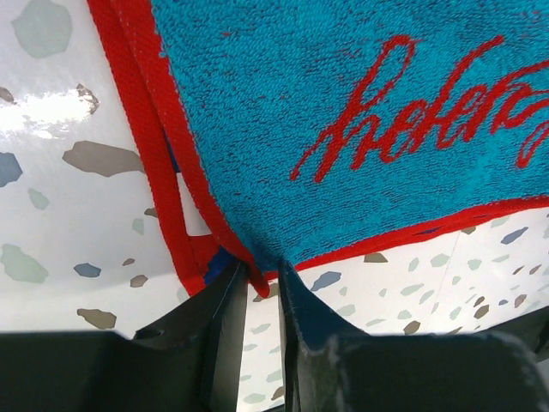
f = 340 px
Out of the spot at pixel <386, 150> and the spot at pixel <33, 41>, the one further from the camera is the spot at pixel <386, 150>.
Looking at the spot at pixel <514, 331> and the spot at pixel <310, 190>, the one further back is the spot at pixel <514, 331>.
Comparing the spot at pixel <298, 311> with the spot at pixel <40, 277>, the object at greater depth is the spot at pixel <40, 277>.
